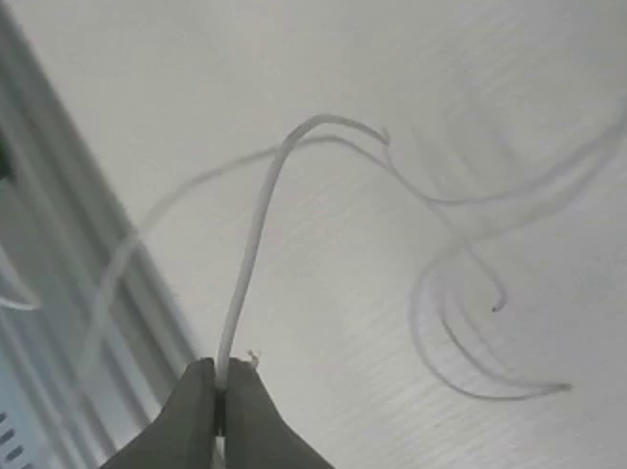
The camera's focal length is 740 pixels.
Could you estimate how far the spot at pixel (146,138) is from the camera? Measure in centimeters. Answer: 35.5 cm
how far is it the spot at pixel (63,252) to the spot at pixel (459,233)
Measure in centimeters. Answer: 20.6 cm
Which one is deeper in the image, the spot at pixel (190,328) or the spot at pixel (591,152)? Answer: the spot at pixel (190,328)
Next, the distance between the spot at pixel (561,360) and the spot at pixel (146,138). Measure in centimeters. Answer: 20.9 cm
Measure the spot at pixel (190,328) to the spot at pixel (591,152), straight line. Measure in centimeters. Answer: 18.8 cm
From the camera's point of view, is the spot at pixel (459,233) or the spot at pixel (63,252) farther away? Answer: the spot at pixel (63,252)
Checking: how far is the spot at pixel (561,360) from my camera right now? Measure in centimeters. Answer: 28.5 cm
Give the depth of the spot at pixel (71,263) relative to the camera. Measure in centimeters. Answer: 37.9 cm
